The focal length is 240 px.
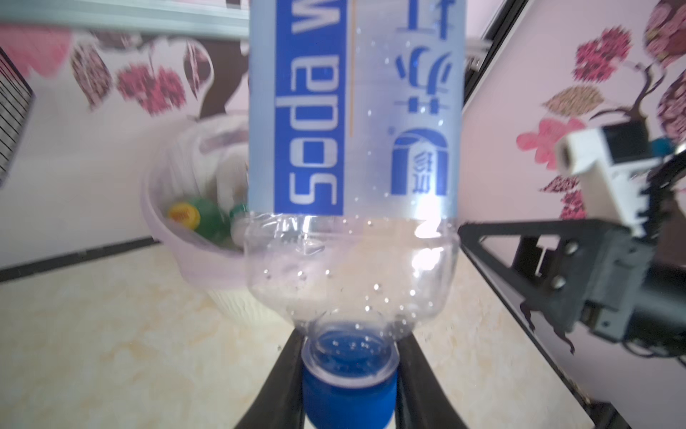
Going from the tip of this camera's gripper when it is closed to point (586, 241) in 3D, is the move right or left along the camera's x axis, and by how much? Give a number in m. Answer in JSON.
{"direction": "right", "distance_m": 0.143}

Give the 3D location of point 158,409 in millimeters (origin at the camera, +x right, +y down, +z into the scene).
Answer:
(-297, 303, 377)

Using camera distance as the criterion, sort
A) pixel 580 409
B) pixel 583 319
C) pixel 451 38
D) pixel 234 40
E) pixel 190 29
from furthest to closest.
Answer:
pixel 580 409, pixel 234 40, pixel 190 29, pixel 583 319, pixel 451 38

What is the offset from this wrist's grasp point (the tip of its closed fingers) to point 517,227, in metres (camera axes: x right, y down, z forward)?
(0.118, -0.036, 0.070)

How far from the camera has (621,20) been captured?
0.430 meters

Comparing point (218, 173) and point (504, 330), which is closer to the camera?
point (218, 173)

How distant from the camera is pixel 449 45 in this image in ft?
0.222

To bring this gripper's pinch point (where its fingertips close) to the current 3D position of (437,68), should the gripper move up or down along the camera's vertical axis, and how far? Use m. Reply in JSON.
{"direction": "up", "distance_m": 0.086}

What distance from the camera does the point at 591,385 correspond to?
578 millimetres

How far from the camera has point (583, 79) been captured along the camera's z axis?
48.5 cm

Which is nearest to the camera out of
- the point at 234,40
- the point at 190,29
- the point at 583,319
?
the point at 583,319

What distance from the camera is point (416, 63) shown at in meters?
0.065

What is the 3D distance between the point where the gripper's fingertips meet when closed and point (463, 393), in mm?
564

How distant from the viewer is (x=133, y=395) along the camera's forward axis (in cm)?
38.0

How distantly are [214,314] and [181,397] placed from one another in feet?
0.408

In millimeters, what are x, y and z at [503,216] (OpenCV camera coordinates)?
(442, 34, 675)

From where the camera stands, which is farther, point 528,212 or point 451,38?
point 528,212

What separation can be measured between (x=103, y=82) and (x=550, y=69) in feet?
2.712

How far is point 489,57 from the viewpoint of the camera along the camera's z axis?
614 mm

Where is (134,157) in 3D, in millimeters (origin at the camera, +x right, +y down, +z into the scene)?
(-383, -78, 431)

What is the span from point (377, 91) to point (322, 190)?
2.9 centimetres

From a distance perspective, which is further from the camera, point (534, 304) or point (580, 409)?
point (580, 409)

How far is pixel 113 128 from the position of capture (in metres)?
0.387

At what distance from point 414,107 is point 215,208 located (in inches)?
14.15

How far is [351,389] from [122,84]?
489 millimetres

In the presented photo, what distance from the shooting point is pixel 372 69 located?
65 millimetres

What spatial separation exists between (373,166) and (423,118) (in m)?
0.019
